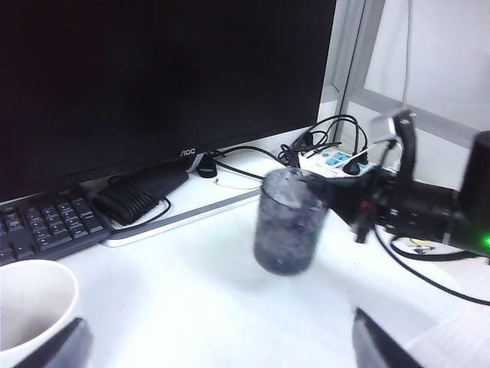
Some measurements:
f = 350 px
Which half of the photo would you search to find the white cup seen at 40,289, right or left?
left
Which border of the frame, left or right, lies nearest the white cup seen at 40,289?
left
